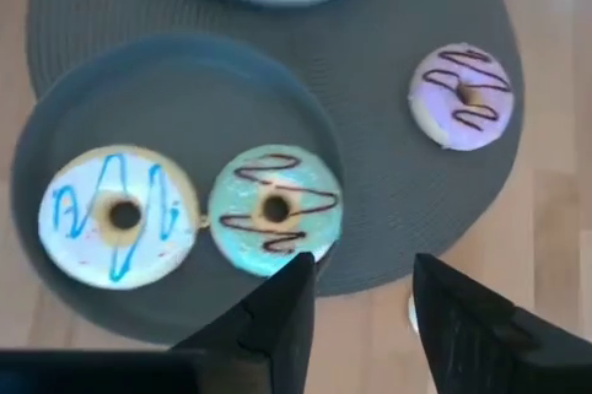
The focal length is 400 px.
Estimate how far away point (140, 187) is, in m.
0.219
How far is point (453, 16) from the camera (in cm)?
33.5
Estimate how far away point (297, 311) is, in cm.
8.2
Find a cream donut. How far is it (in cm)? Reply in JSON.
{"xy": [120, 212], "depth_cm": 22.0}
